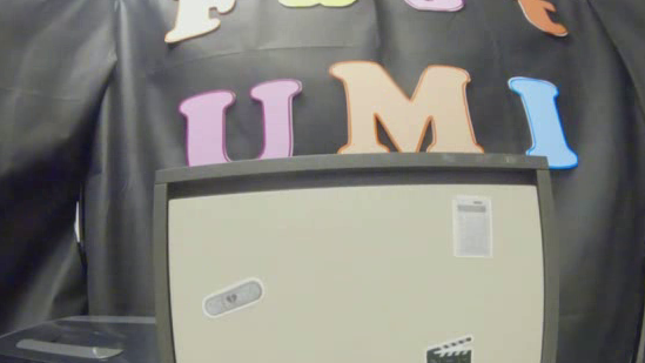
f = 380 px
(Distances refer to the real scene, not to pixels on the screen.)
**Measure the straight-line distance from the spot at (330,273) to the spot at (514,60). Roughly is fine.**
94 centimeters

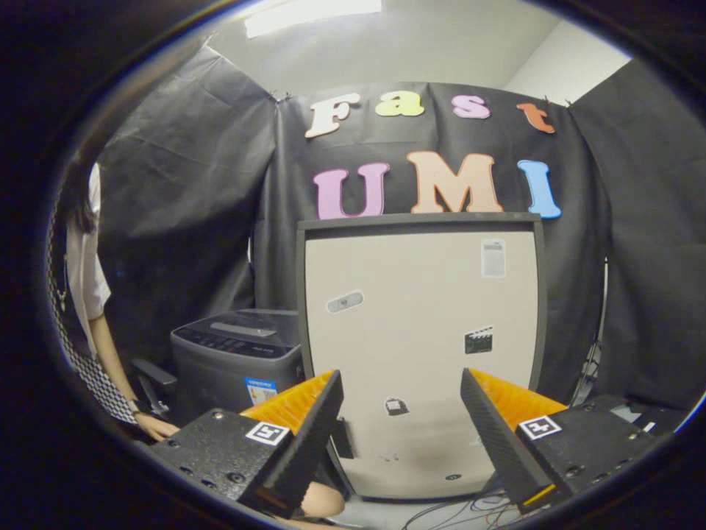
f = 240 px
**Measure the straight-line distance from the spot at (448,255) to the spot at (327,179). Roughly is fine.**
72 centimeters

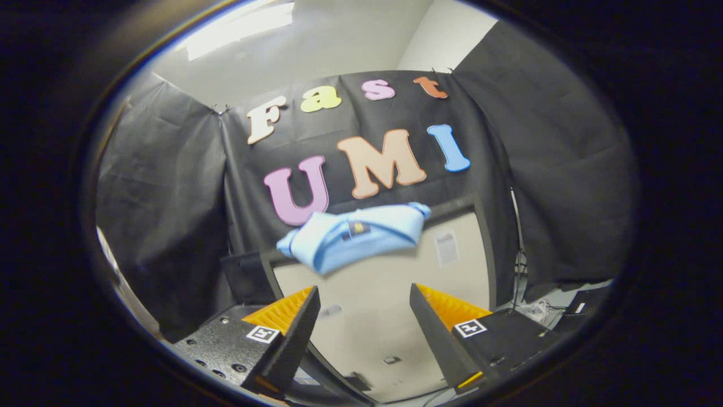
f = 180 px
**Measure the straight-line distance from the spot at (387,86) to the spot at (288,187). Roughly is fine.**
82 centimeters

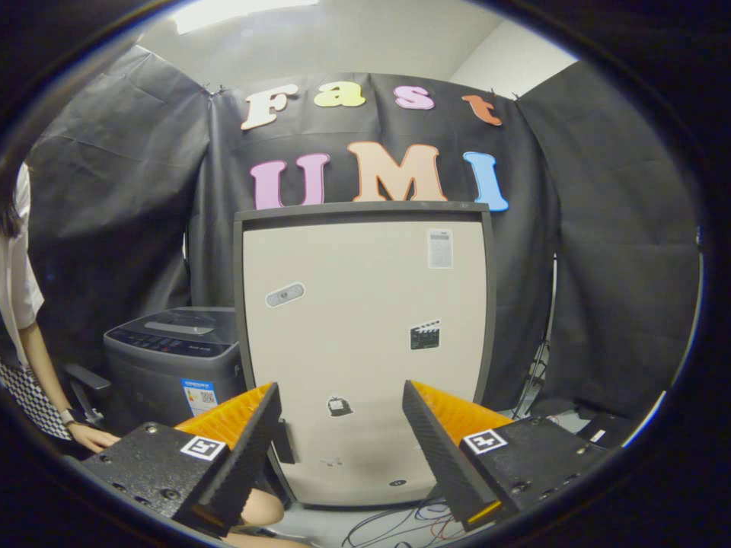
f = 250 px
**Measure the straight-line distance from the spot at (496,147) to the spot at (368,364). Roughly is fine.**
111 centimeters

